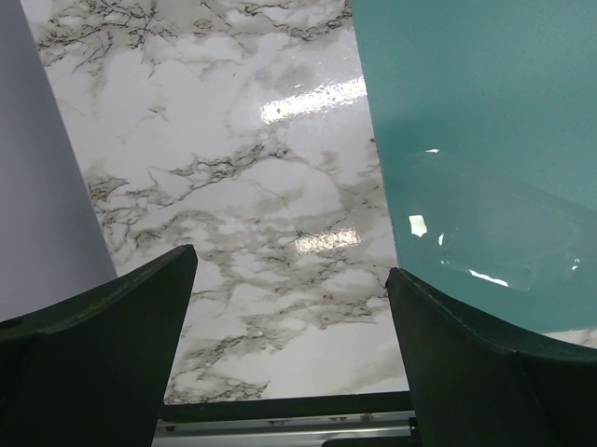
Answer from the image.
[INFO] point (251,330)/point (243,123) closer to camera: Point (243,123).
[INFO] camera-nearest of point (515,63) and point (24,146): Point (515,63).
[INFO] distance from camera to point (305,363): 33.3 centimetres.
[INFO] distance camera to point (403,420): 34.1 centimetres.
